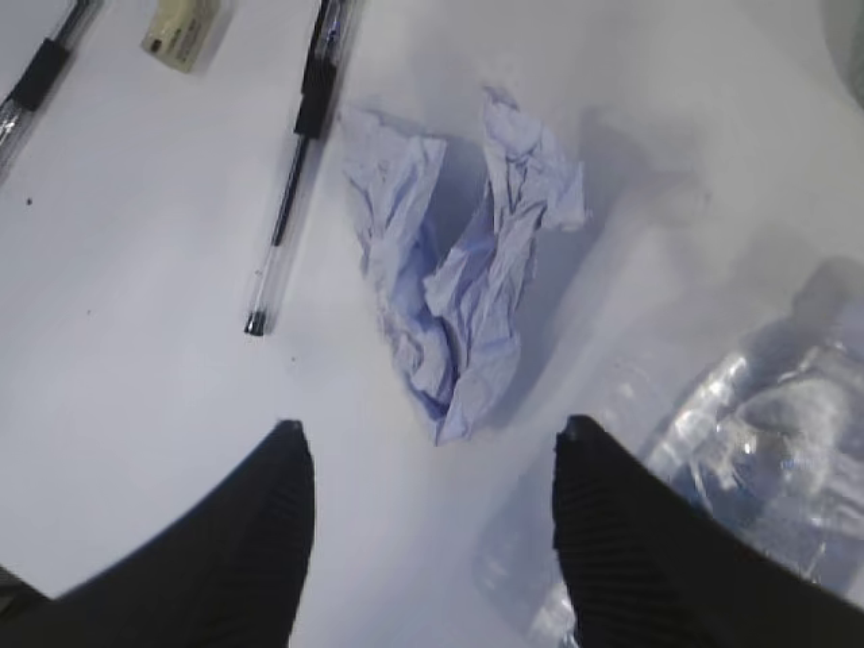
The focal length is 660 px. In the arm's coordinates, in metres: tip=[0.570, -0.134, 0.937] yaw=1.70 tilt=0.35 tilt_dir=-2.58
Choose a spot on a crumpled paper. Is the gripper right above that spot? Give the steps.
Crumpled paper: at (459, 290)
Spot straight below the gripper: (468, 338)
Gap right in the image: about -0.003 m
Gap up in the image: about 0.016 m
Image right, in the arm's axes = (cos(yaw), sin(yaw)) = (cos(1.70), sin(1.70)) = (-0.129, 0.992)
Image up, in the arm's axes = (-sin(yaw), cos(yaw)) = (-0.992, -0.129)
Move = gap right * image right + gap up * image up = -0.003 * (-0.129, 0.992) + 0.016 * (-0.992, -0.129) = (-0.015, -0.005) m
Goal = tip + move = (0.570, -0.134) + (-0.015, -0.005) = (0.555, -0.139) m
Length of the move = sqrt((-0.015)^2 + (-0.005)^2) = 0.016 m
Lined up (within 0.02 m)? 0.016 < 0.02, so yes
